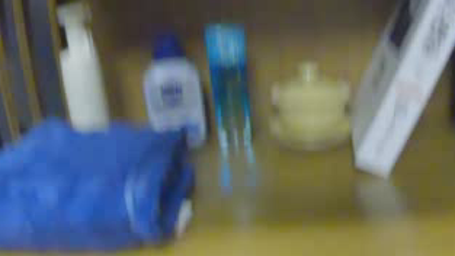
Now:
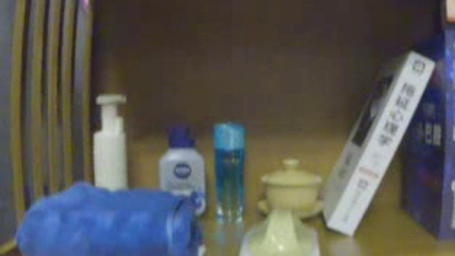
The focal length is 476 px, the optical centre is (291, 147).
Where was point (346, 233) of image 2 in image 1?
[381, 173]
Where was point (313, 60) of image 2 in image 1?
out of view
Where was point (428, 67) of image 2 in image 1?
out of view
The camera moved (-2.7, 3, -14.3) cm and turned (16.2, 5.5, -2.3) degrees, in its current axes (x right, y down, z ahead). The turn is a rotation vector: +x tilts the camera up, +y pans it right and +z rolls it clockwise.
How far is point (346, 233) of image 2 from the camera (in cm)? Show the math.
Match in image 1: (381, 173)
Lens distortion: too large to triangulate
Depth by eye ≈ 54.8 cm
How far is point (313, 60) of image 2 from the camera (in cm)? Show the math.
Match in image 1: out of view, so can't triangulate
Depth by eye ≈ 69.4 cm
